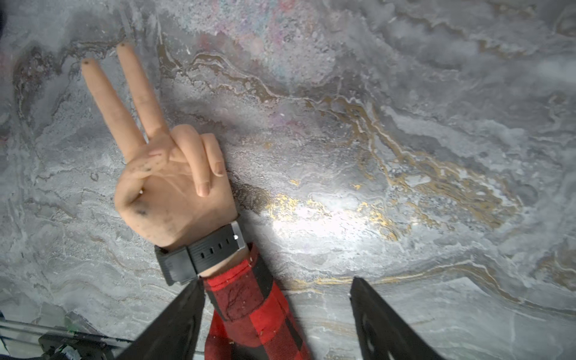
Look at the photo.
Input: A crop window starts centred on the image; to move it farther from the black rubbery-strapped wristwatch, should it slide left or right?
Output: Right
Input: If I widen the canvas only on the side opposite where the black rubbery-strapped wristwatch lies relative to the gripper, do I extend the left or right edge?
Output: Right
